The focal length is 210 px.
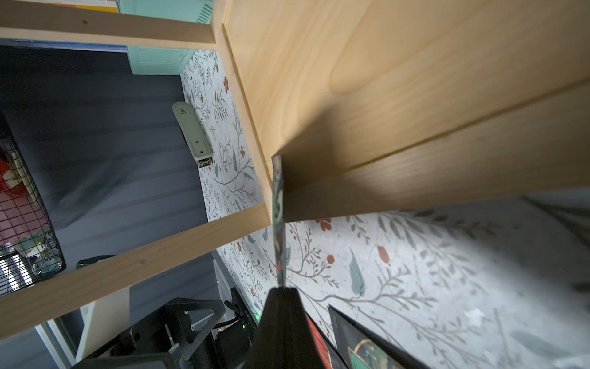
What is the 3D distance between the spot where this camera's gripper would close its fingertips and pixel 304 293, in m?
0.13

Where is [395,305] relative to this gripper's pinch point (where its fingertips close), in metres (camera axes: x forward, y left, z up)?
(0.024, -0.062, -0.016)

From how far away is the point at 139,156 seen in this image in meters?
0.50

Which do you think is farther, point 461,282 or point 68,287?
point 68,287

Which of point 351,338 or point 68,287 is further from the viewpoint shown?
point 351,338

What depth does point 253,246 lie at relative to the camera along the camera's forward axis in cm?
30.6

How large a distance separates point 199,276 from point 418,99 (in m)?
0.74

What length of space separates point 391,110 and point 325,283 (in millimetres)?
144

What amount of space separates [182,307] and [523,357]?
29.9 cm

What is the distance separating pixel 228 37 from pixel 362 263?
7.41 inches

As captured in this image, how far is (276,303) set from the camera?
0.08m

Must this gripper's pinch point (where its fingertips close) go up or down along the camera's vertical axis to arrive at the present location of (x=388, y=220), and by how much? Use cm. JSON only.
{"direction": "up", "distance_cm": 3.1}

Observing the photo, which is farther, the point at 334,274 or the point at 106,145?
the point at 106,145

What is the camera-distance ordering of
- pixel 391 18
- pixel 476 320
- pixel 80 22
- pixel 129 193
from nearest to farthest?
pixel 391 18
pixel 476 320
pixel 80 22
pixel 129 193

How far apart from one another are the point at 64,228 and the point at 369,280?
633mm

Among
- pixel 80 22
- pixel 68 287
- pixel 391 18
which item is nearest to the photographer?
pixel 391 18

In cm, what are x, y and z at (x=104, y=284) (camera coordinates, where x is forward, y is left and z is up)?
(12.0, 10.5, -5.6)

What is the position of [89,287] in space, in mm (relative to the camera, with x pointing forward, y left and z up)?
(116, 111, -56)

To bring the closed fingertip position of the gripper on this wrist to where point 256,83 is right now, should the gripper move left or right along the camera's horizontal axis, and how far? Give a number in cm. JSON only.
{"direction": "left", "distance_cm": 2.2}

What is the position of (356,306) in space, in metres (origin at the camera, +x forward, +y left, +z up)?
(0.147, -0.050, -0.083)

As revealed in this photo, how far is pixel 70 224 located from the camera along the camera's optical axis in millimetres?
461

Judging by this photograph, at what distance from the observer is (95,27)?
0.459 feet

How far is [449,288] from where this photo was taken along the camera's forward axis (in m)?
0.09

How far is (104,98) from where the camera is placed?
44.1 cm

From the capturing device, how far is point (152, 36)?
6.15 inches

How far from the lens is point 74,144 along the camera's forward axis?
433mm

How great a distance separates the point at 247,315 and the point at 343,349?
30.0 centimetres
